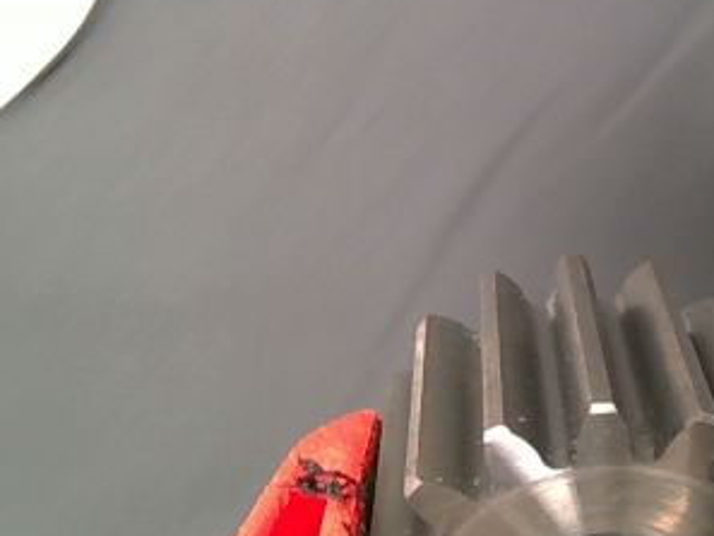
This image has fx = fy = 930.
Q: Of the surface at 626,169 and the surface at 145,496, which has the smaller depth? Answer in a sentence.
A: I'd say the surface at 626,169.
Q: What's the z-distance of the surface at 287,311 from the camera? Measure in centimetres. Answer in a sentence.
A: It's roughly 31.2 cm from the lens.
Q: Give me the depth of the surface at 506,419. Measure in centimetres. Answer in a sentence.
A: It's about 7.8 cm away.
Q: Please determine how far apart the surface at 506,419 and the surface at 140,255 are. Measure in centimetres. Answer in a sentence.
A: They're about 24.6 cm apart.
